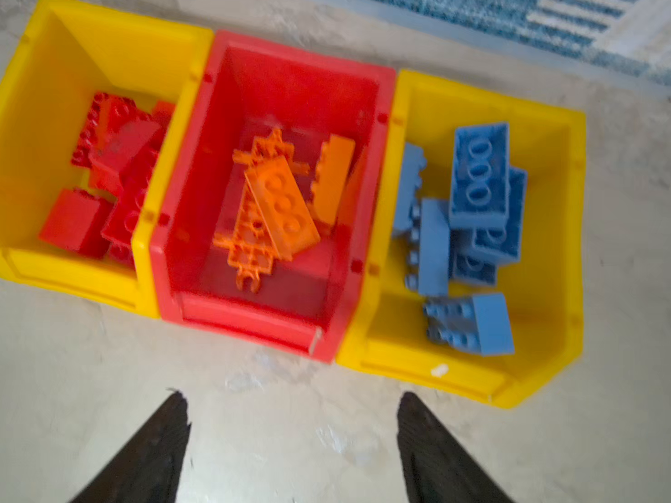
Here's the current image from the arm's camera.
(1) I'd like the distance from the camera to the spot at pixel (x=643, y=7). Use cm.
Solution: approximately 30.0 centimeters
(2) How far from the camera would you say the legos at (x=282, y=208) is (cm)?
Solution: approximately 21.9 centimeters
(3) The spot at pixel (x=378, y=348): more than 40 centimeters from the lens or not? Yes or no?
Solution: no
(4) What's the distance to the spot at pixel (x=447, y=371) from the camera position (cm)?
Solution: approximately 21.2 centimeters
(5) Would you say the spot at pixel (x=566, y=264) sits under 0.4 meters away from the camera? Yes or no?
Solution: yes
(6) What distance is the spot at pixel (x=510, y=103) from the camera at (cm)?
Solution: approximately 20.9 centimeters
